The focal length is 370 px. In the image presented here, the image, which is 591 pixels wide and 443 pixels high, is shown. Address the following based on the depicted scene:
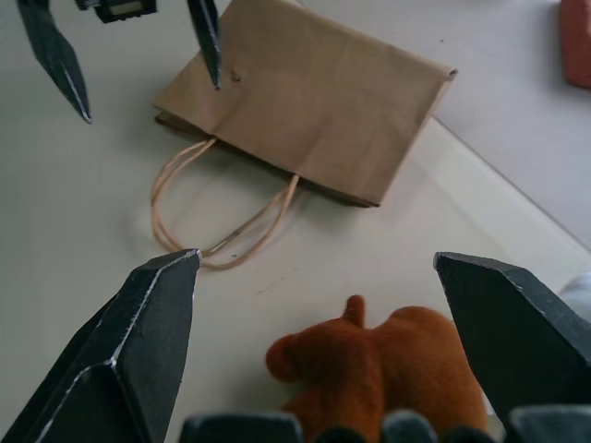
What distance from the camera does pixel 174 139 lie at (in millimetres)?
292

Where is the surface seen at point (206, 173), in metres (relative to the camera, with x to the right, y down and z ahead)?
(-0.064, -0.036, 0.274)

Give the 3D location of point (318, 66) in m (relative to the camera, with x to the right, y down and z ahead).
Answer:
(0.022, -0.128, 0.299)

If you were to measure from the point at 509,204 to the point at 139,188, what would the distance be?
0.890 ft

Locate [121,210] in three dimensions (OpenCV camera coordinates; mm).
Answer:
(-117, -8, 250)

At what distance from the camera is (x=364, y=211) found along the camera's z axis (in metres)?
0.260

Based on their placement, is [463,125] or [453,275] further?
[463,125]

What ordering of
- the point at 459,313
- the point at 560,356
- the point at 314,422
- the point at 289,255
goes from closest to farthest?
1. the point at 560,356
2. the point at 459,313
3. the point at 314,422
4. the point at 289,255

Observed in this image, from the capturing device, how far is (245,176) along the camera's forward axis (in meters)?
0.275

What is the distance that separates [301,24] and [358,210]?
0.566ft

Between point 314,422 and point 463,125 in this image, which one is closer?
point 314,422

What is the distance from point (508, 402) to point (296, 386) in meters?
0.128

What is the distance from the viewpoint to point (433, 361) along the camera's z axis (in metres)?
0.155

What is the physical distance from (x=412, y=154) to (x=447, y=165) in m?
0.029

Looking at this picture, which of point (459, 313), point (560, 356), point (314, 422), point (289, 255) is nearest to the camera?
point (560, 356)

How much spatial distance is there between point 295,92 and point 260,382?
0.703 feet

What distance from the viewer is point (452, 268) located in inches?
3.71

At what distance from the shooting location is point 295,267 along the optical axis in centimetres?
23.3

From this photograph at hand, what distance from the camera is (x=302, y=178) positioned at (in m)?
0.276

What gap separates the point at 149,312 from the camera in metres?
0.068

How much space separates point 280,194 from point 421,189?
10.7cm

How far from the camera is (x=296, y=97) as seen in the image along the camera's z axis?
29.0 centimetres

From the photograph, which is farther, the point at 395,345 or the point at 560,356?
the point at 395,345
